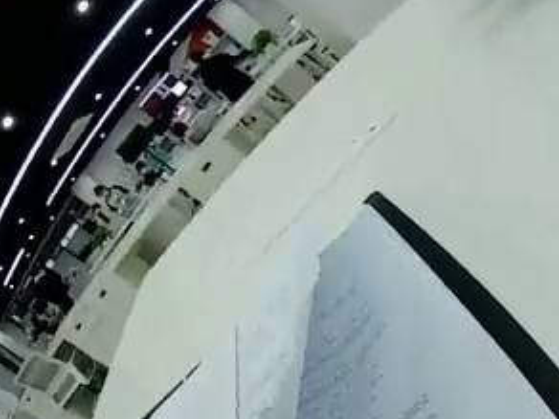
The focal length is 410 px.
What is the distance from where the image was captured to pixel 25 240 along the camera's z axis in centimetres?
522.0

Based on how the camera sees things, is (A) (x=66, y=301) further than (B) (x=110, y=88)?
No

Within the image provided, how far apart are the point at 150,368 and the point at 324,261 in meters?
0.374

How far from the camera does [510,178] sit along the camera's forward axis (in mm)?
251

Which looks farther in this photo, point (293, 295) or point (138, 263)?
point (138, 263)

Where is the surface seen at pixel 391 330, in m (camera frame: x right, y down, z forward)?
(0.069, 0.070, 0.230)

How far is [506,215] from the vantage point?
0.764ft

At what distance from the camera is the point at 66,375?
107.47 inches

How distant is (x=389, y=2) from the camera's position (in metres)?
2.483

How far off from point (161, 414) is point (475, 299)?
0.377 meters

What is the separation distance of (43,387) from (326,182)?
336.3 centimetres

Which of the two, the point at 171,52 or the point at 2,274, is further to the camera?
the point at 171,52

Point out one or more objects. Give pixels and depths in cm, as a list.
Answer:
- page [278,345]: 31.6 cm

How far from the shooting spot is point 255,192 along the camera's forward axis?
2.507 ft

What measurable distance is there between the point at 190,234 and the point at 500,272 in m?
0.876

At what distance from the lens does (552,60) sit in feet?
0.960

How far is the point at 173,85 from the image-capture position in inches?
196.18

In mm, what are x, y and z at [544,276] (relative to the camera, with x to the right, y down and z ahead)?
(141, 27, 180)
